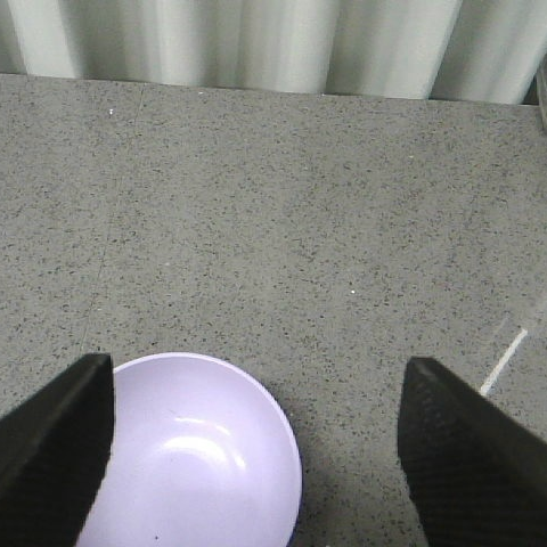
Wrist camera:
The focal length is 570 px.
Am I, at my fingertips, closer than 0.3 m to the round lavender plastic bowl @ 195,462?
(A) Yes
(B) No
(A) Yes
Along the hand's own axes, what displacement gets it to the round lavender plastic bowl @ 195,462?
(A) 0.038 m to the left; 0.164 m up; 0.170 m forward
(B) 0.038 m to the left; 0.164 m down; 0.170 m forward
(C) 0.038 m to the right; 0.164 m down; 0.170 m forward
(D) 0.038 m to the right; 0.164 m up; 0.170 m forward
(B) 0.038 m to the left; 0.164 m down; 0.170 m forward
